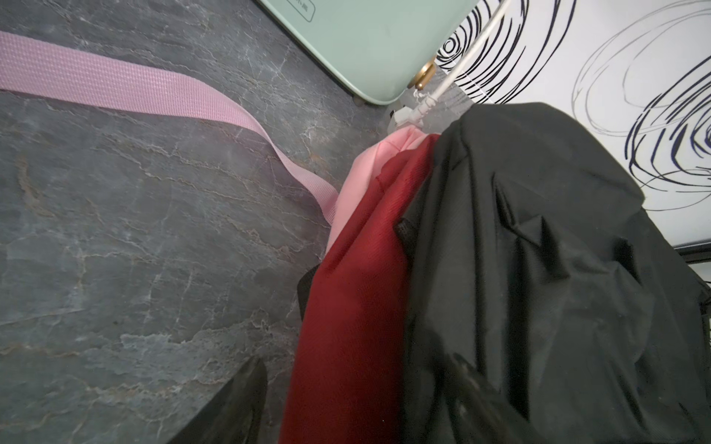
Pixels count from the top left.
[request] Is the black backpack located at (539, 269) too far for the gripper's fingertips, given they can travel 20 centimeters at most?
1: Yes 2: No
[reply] 2
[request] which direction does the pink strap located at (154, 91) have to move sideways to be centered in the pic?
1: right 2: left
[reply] 1
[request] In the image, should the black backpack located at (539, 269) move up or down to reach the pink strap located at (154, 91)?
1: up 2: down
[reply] 1
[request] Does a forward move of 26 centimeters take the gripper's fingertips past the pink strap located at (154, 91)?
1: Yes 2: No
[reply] 1
